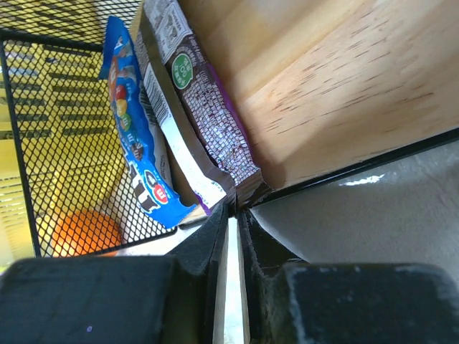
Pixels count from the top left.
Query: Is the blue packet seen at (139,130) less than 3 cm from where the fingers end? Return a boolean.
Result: False
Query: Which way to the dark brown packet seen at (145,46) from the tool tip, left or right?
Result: Left, no doubt.
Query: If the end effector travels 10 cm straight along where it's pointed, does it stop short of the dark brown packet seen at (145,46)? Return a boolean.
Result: False
